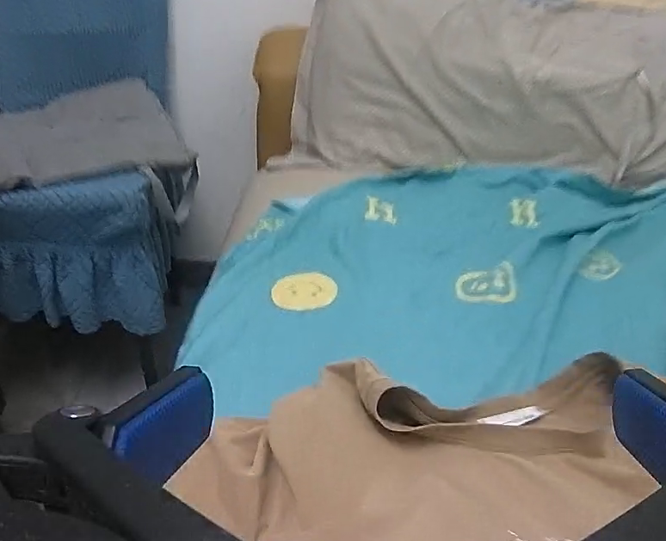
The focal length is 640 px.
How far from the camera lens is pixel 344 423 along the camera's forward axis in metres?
0.46

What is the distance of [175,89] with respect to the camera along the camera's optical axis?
119.7 centimetres

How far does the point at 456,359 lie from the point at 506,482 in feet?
0.55

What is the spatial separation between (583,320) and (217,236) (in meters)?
0.87

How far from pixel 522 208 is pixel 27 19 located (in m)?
0.96

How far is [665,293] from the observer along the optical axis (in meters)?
0.67

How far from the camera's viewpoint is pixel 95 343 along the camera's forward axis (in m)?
1.22

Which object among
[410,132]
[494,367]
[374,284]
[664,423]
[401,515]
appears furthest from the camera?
[410,132]

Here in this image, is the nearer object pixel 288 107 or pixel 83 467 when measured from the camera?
pixel 83 467

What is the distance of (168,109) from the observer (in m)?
1.21

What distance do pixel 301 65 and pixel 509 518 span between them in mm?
809

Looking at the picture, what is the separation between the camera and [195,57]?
3.819 ft

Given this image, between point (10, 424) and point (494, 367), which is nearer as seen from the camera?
point (494, 367)

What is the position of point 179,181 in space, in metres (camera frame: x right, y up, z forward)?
(-0.243, 0.137, 0.983)

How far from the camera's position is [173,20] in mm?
1135

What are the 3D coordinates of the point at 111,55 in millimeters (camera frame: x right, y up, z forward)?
(-429, 395, 1116)

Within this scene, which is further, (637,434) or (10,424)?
(10,424)

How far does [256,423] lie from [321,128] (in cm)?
60.6

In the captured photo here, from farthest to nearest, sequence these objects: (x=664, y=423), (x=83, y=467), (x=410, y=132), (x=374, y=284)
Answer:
(x=410, y=132), (x=374, y=284), (x=664, y=423), (x=83, y=467)

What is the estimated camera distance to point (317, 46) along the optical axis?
0.98 m

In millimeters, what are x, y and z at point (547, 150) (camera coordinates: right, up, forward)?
(334, 187, 949)

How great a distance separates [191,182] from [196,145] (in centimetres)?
22.9

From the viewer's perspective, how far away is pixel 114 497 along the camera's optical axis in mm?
77
